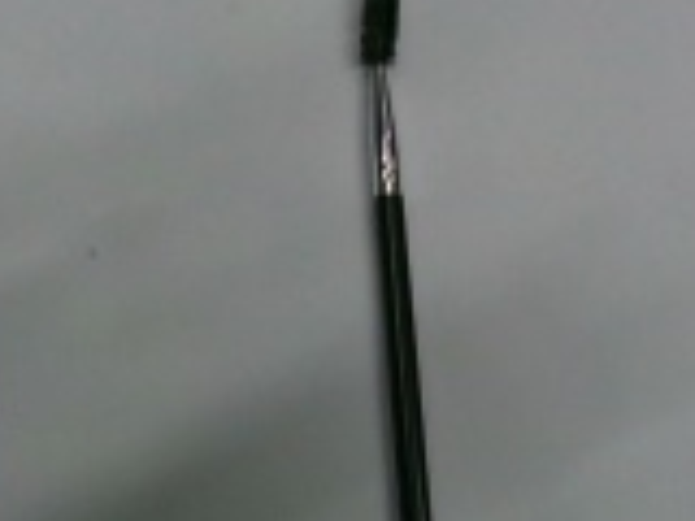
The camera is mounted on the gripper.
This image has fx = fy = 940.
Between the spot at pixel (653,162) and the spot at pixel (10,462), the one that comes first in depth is the spot at pixel (10,462).
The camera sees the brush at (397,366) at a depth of 18.5 centimetres.
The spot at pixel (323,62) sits 20.4 centimetres from the camera.
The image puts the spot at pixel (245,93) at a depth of 19.9 centimetres.
